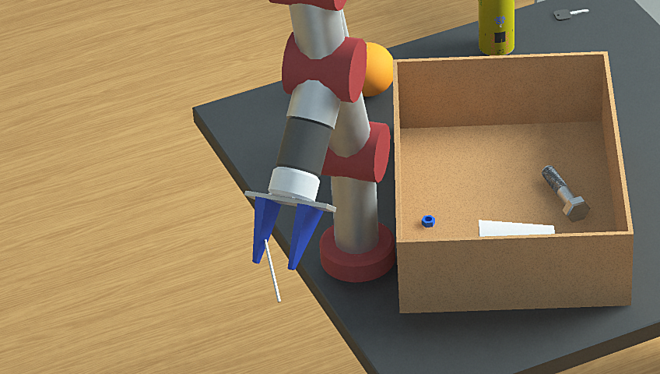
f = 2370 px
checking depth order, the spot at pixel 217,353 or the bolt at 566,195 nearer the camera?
bolt at 566,195
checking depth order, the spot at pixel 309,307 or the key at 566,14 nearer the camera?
key at 566,14
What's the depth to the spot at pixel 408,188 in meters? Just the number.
3.29
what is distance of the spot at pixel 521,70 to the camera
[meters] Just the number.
3.33
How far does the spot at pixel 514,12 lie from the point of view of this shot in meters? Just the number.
3.50
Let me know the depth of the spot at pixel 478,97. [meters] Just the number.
3.36
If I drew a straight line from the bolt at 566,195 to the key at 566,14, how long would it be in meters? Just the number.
0.47
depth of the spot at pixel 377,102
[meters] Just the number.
3.45
